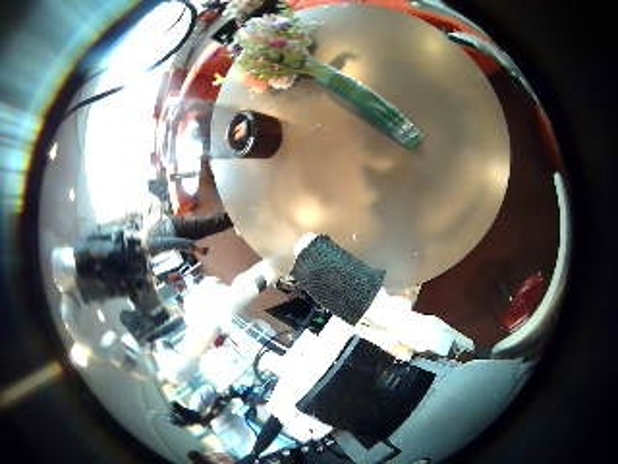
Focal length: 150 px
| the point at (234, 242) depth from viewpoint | 203 cm |
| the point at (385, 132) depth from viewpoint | 21 cm |
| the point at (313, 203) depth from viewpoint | 34 cm |
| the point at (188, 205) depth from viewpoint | 214 cm |
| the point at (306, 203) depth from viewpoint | 35 cm |
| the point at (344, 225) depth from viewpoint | 32 cm |
